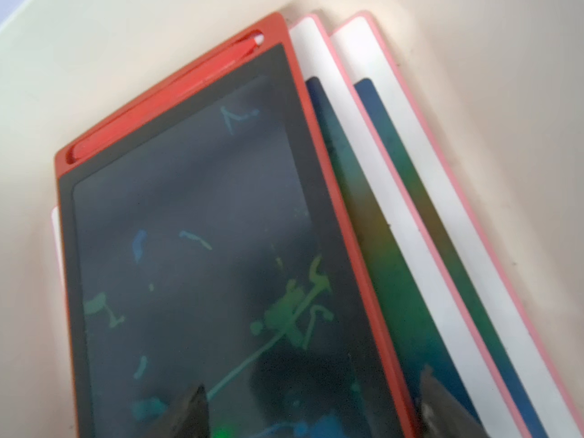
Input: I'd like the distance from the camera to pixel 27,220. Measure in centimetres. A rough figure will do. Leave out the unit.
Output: 19
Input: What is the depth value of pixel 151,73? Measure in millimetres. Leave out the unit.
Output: 154
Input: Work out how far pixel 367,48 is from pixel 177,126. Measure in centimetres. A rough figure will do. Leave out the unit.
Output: 9
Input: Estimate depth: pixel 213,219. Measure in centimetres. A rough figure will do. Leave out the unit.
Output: 13
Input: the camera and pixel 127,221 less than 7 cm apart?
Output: no
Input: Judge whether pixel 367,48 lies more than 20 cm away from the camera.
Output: no
